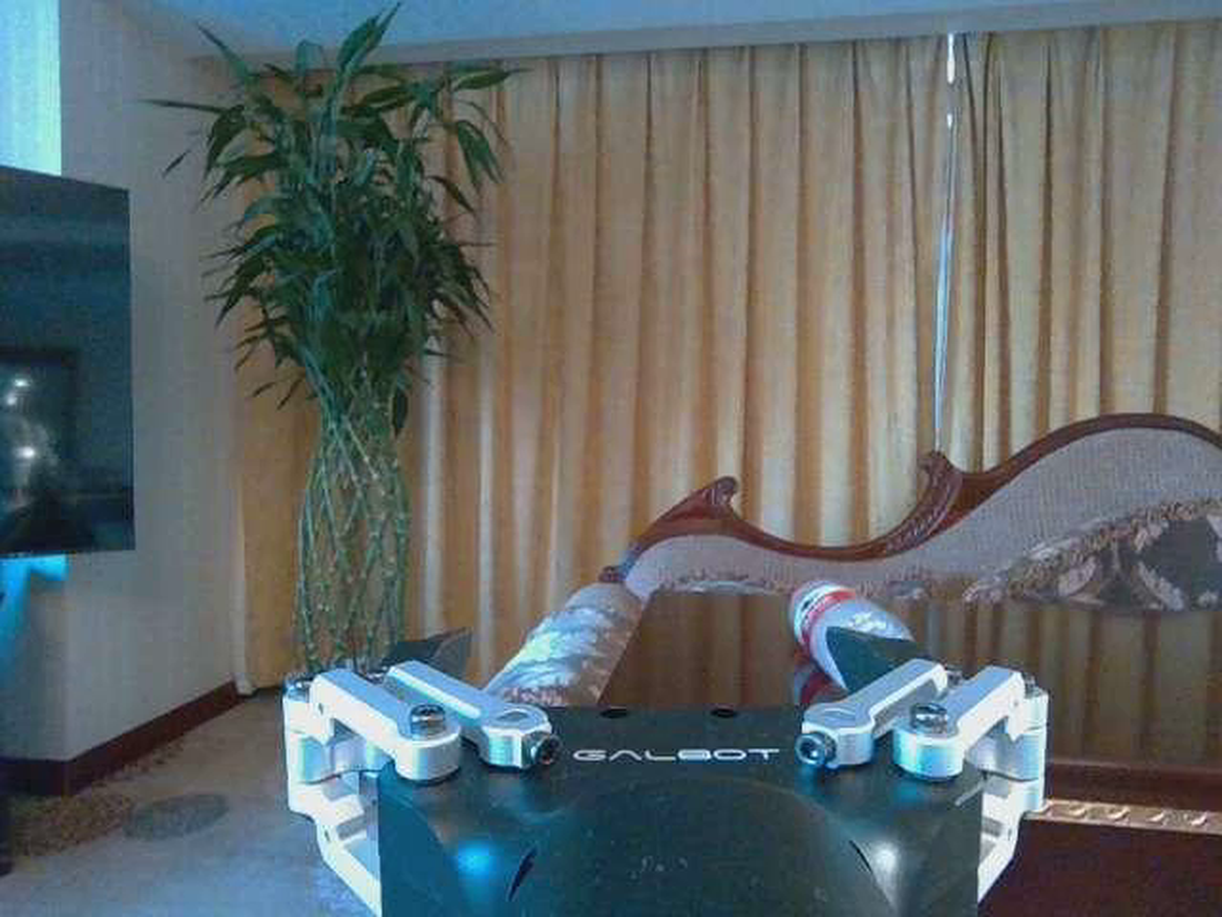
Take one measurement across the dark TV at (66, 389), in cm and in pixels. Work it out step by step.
Actual span ≈ 92.7 cm
Opposite edges: (66, 180), (66, 551)
Apparent span = 551 − 180 = 371 px
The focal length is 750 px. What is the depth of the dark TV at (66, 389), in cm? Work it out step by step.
Distance from the camera = focal length × actual span ÷ apparent span = 750 × 92.7 ÷ 371 = 187.4 cm
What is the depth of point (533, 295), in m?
2.66
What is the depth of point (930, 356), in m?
2.48
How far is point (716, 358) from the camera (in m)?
2.58
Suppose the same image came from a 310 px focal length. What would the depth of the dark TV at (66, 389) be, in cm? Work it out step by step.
Distance from the camera = focal length × actual span ÷ apparent span = 310 × 92.7 ÷ 371 = 77.5 cm
